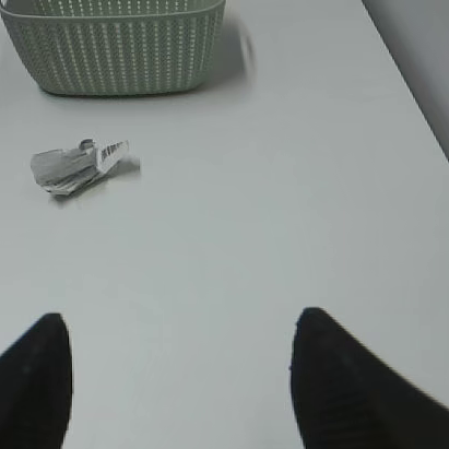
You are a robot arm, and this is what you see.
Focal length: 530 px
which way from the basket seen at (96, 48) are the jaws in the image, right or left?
right
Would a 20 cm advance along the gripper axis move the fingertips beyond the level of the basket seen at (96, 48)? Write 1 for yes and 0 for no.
0
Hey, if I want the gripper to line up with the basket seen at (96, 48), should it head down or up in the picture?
up
